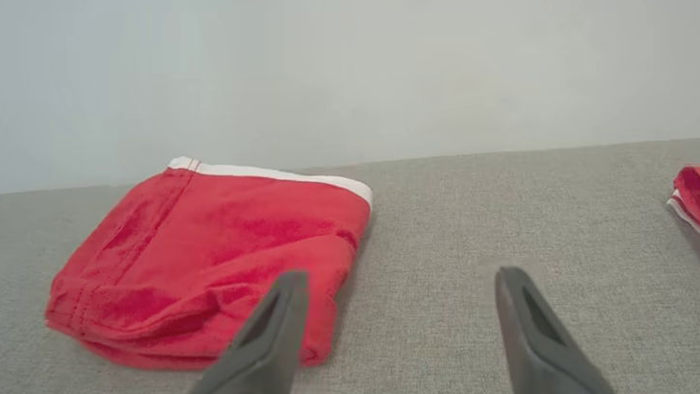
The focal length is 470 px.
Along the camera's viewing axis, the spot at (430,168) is 42.1 cm out.
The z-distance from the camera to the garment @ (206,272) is 26.7 cm.
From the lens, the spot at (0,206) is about 52.0 cm away.
